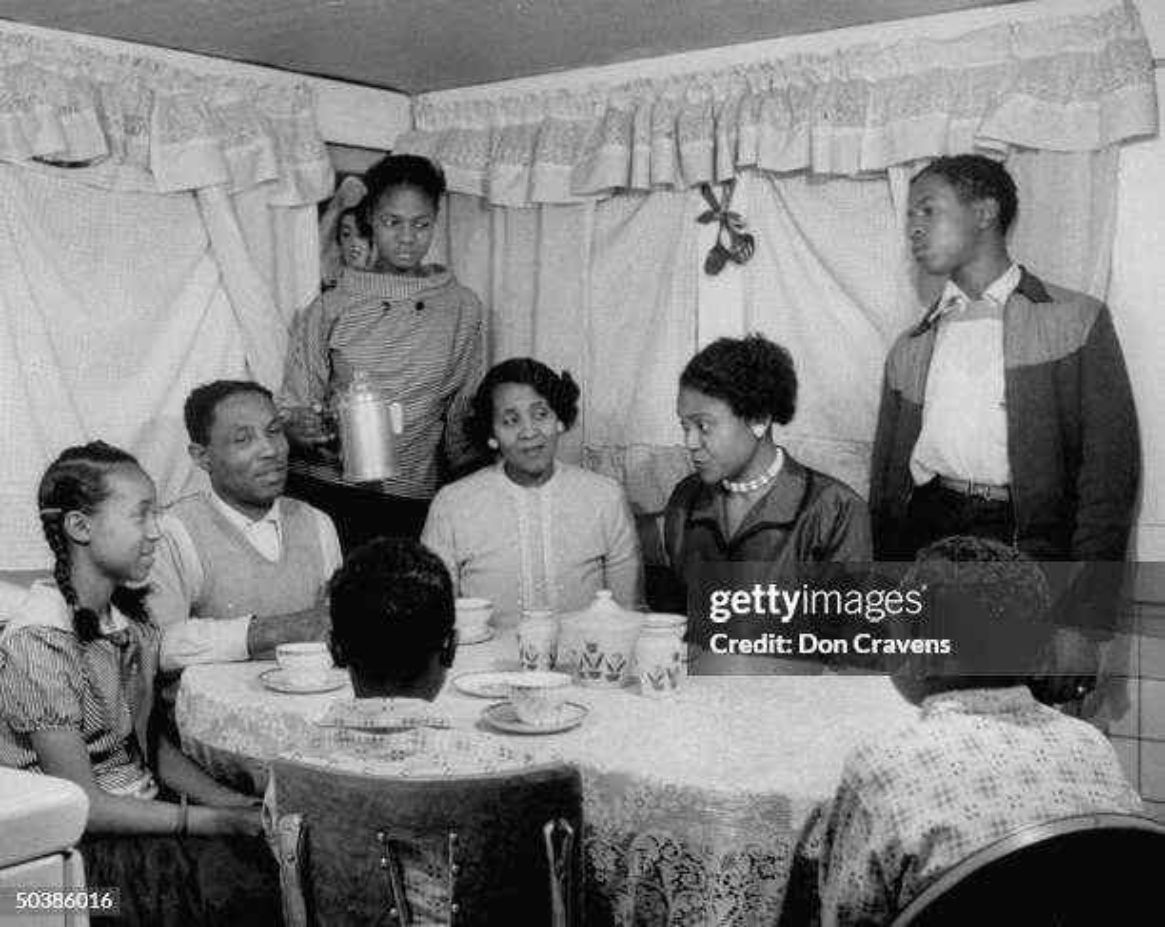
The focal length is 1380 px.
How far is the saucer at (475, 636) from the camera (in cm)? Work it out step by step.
Opposite edges: (456, 637), (493, 636)
True size ~ 6.8 cm
Apparent size = sqrt((493 - 456)**2 + (637 - 636)**2) = 37 px
Distance from the camera = focal length * true size / apparent size = 1380 * 6.8 / 37 = 253.6 cm
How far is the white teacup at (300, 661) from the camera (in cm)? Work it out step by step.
Opposite edges: (276, 664), (333, 664)
True size ~ 9.1 cm
Apparent size = 333 - 276 = 57 px
Distance from the camera = focal length * true size / apparent size = 1380 * 9.1 / 57 = 220.3 cm
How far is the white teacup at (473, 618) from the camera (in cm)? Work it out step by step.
Opposite edges: (473, 597), (473, 643)
True size ~ 8.5 cm
Apparent size = 643 - 597 = 46 px
Distance from the camera = focal length * true size / apparent size = 1380 * 8.5 / 46 = 255.0 cm
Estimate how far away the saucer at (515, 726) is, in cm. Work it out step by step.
Opposite edges: (479, 718), (585, 718)
True size ~ 14.8 cm
Apparent size = 585 - 479 = 106 px
Distance from the camera = focal length * true size / apparent size = 1380 * 14.8 / 106 = 192.7 cm
